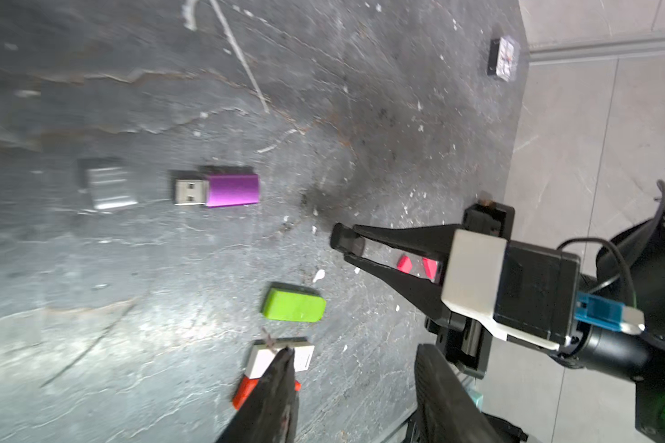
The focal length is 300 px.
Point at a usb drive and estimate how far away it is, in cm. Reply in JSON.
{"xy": [218, 190], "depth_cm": 16.1}
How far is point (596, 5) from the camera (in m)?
0.633
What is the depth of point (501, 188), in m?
0.720
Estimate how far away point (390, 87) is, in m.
0.290
